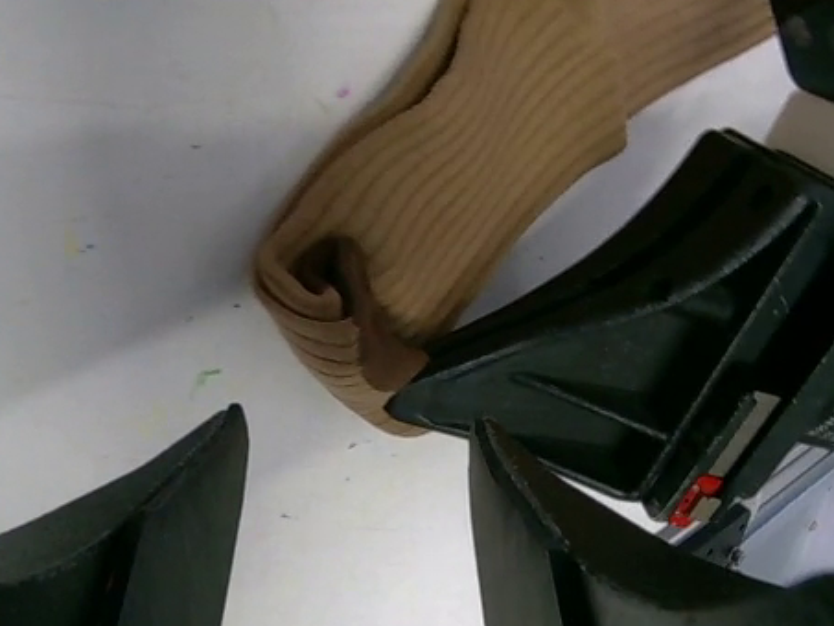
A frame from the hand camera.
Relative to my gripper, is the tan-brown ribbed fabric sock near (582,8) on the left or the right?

right

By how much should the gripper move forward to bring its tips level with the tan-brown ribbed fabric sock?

11.8 cm

